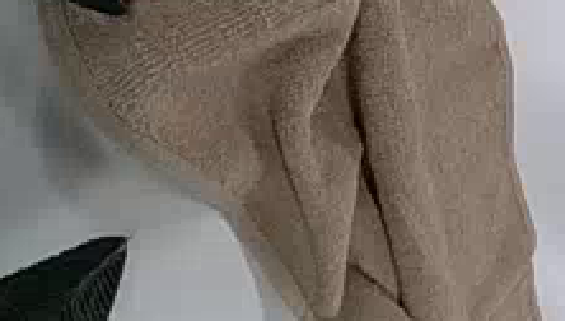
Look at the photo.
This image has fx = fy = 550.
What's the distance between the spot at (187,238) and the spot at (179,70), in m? 0.077 metres
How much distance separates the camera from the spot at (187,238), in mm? 236 millimetres
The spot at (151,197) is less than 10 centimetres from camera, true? no
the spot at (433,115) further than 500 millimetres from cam no
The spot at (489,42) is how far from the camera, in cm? 33.3 centimetres
